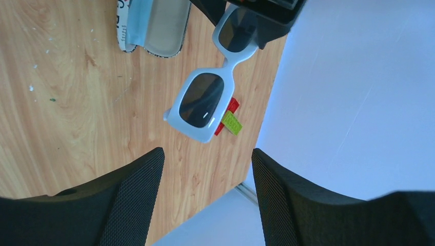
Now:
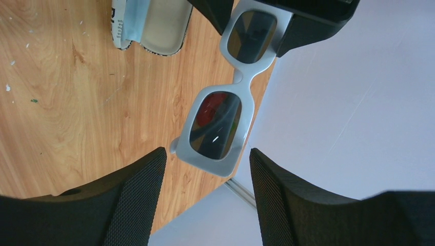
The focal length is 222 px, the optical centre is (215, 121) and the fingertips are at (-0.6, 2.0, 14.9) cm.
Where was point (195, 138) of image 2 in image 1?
[184, 110]
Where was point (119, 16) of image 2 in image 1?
[122, 22]
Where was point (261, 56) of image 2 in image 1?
[246, 46]
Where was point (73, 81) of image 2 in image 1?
[85, 83]
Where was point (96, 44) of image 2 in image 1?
[105, 49]
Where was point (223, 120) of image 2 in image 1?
[210, 97]
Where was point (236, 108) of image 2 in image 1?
[222, 88]
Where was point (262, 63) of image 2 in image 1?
[246, 52]
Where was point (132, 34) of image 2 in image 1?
[136, 39]
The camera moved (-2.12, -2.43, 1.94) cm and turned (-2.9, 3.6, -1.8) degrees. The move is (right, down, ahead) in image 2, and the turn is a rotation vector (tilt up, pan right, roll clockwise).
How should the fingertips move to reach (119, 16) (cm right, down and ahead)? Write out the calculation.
Match in image 1: (122, 22)
Lens distortion: small
With the camera's turn undone = (122, 22) rotated by (2.9, -3.6, 1.8) degrees = (106, 2)
Shift in y = 2 - 16 = -14 px
Pixels from centre = 2 - 121 = -119 px
Depth = (focal length * move down - pixels from centre * move ahead) / shift = (222 * (-2.43) - (-119) * 1.94) / (-14) = (-539.46 - (-230.86)) / (-14) = -308.6 / (-14) = 22.0 cm
Right of the camera: about -9.7 cm
Down from the camera: about -10.6 cm
Offset = (right, down, depth) - fingertips = (-9.7, -10.6, 22.0) - (-0.6, 2.0, 14.9) = (-9.1, -12.6, 7.1) cm
Would closing now pinch that exact spot? no
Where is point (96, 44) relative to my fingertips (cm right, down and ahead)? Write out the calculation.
Match in image 1: (105, 49)
Lens distortion: small
With the camera's turn undone = (105, 49) rotated by (2.9, -3.6, 1.8) degrees = (87, 30)
Shift in y = 30 - 44 = -14 px
Pixels from centre = 30 - 121 = -91 px
Depth = (focal length * move down - pixels from centre * move ahead) / shift = (222 * (-2.43) - (-91) * 1.94) / (-14) = (-539.46 - (-176.54)) / (-14) = -362.92 / (-14) = 25.9 cm
Right of the camera: about -14.0 cm
Down from the camera: about -9.1 cm
Offset = (right, down, depth) - fingertips = (-14.0, -9.1, 25.9) - (-0.6, 2.0, 14.9) = (-13.4, -11.1, 11.0) cm
Would closing now pinch that exact spot? no
